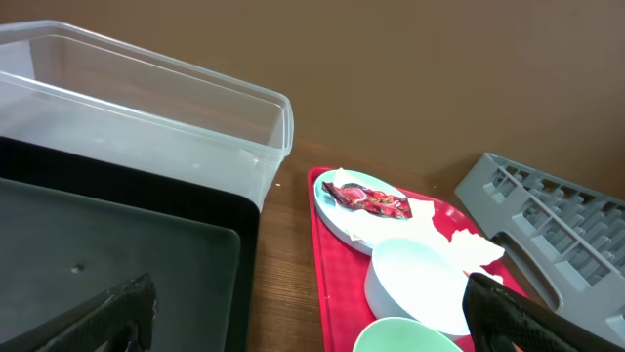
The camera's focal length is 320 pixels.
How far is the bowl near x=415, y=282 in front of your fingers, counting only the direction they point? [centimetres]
18.5 centimetres ahead.
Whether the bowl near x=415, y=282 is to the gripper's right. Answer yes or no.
yes
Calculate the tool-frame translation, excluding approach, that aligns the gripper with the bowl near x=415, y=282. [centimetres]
The gripper should go 11.0 centimetres to the right and 17.8 centimetres down.
